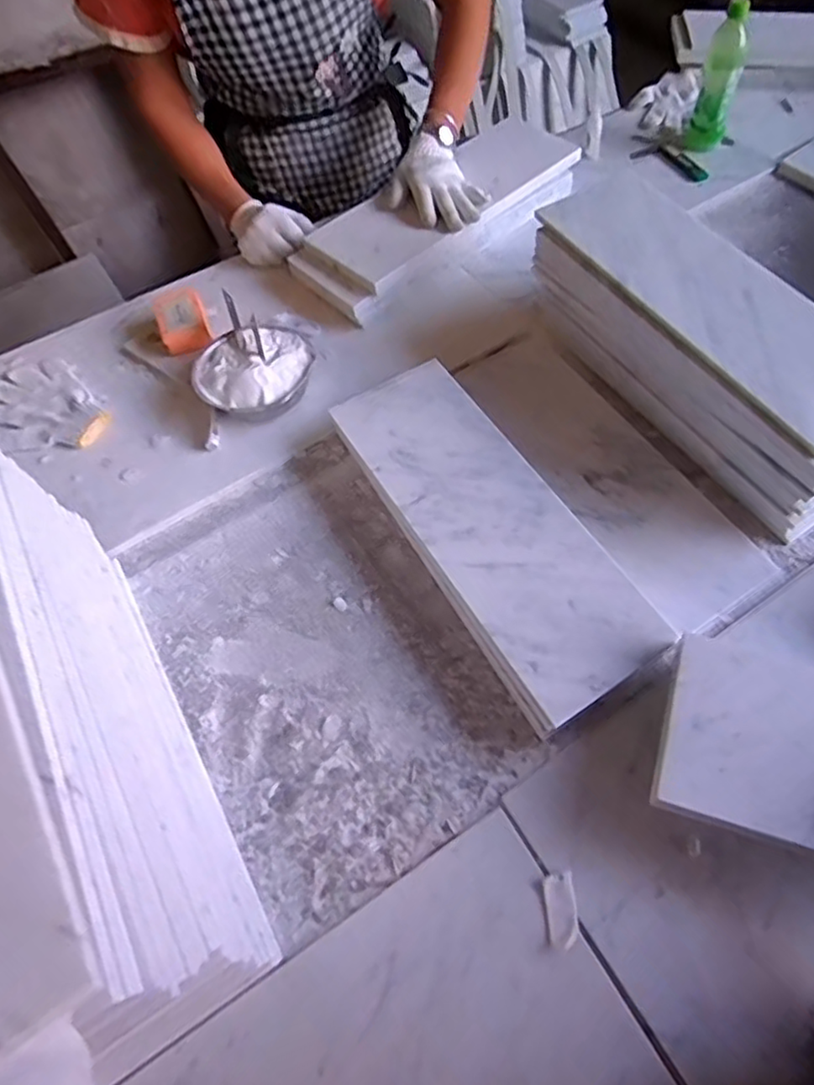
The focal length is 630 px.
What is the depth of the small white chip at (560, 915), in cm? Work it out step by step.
Edges: (556, 873), (566, 950)
Actual span ≈ 6.7 cm
Span in the image = sqrt((566 - 556)^2 + (950 - 873)^2) = 78 px
Distance = focal length * actual span / span in the image = 630 * 6.7 / 78 = 54.1 cm
